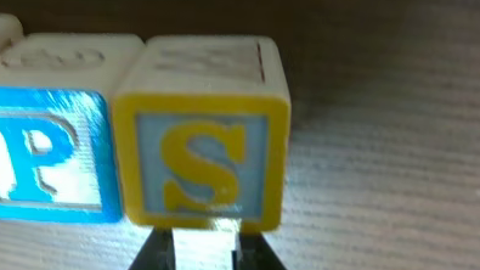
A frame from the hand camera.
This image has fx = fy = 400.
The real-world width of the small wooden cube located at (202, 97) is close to 3 centimetres.
